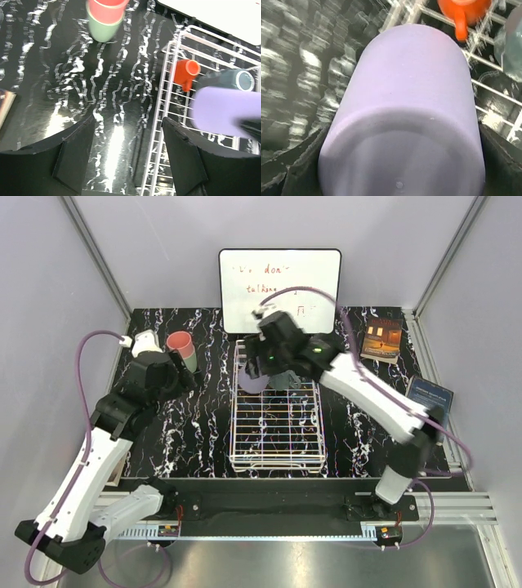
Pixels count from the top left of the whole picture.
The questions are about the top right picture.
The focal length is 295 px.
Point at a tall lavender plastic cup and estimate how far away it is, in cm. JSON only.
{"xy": [411, 89], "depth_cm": 11.0}
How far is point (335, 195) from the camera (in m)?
0.110
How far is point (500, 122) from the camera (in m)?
0.394
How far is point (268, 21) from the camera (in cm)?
46.1
